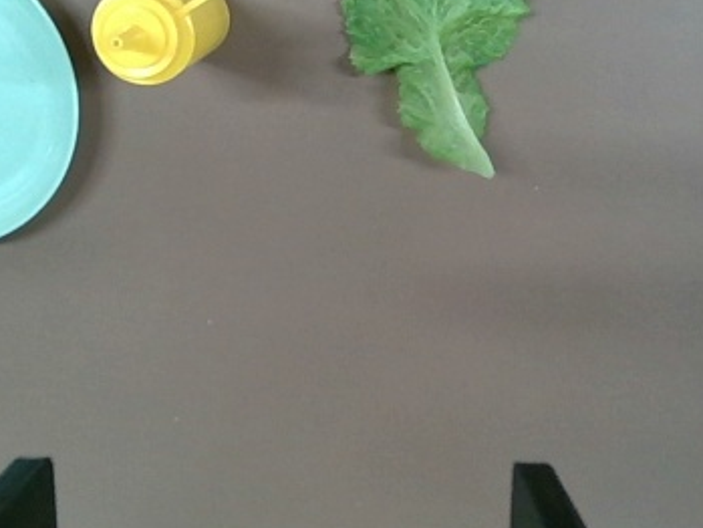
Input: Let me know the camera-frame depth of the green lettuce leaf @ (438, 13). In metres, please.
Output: 0.46 m
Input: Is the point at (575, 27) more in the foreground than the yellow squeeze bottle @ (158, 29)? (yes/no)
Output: no
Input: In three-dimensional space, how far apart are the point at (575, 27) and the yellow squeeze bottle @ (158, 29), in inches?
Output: 11 in
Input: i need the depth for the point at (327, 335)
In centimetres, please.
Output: 55 cm
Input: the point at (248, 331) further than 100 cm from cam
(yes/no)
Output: no
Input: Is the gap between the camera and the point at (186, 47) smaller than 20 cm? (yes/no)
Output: no
